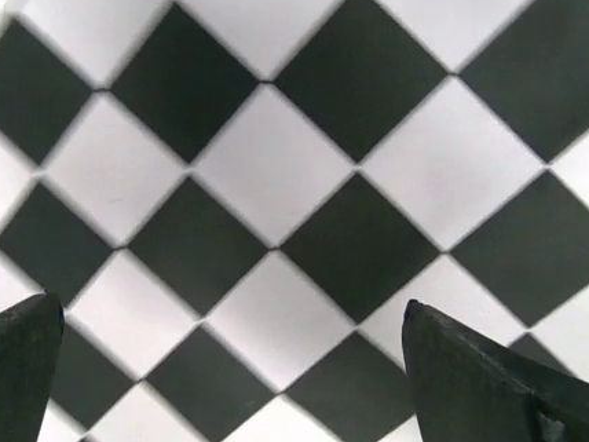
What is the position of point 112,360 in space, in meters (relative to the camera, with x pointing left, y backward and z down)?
(0.067, -0.211, 0.051)

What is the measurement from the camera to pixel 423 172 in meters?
0.181

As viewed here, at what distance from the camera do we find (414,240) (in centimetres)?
18.7

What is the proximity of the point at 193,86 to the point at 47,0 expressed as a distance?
2.05 inches

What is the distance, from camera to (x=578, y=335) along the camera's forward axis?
0.622ft

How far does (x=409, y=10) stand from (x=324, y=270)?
0.081 meters

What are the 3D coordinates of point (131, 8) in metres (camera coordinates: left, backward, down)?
(0.049, -0.176, -0.063)

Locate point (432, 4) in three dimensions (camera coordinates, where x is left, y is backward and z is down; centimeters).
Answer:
(-3.7, -16.8, -5.9)

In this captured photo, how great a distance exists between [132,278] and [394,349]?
91 millimetres

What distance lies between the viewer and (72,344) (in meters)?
0.211

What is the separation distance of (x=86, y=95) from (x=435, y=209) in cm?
11.4

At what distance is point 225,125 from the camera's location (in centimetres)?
18.3

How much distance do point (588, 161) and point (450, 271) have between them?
0.160 ft

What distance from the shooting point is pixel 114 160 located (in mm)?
190

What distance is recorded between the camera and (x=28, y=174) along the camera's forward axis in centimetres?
19.5

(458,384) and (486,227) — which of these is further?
(486,227)

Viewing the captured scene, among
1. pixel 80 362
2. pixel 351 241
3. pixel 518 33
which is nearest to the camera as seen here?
pixel 518 33

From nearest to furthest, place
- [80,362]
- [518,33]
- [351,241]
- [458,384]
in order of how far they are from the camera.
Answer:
[458,384], [518,33], [351,241], [80,362]

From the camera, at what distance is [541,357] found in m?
0.193

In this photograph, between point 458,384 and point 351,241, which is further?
point 351,241

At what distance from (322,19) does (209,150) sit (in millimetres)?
51

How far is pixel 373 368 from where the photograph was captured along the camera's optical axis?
200mm

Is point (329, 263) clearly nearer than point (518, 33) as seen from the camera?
No
